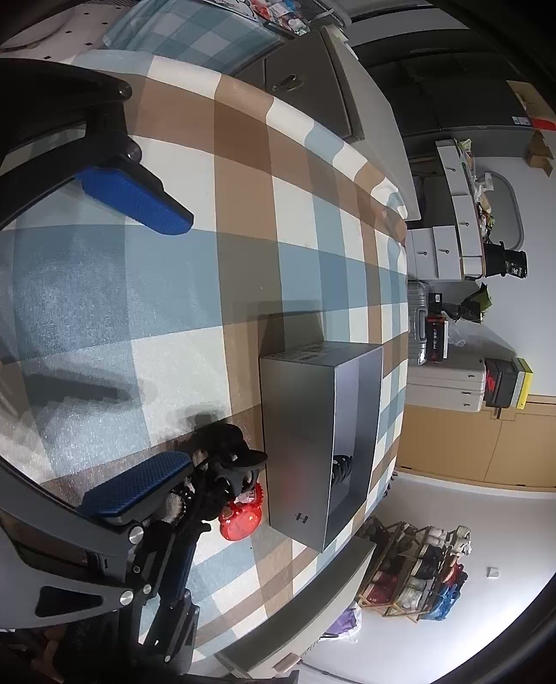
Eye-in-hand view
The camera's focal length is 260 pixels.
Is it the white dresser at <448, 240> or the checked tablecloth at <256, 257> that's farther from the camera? the white dresser
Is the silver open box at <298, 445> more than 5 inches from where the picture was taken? yes
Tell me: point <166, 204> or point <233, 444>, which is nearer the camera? point <166, 204>
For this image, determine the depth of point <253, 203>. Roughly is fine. around 7 inches
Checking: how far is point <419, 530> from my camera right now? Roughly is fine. around 47 inches
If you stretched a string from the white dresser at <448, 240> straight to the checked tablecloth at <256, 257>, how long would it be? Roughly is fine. around 64 inches
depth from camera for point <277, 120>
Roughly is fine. around 8 inches
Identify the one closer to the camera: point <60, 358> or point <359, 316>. point <60, 358>
